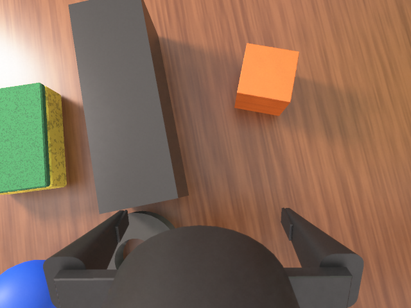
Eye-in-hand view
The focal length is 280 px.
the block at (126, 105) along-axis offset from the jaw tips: 36 millimeters.
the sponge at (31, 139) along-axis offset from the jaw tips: 60 millimeters.
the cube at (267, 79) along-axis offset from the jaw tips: 63 millimeters.
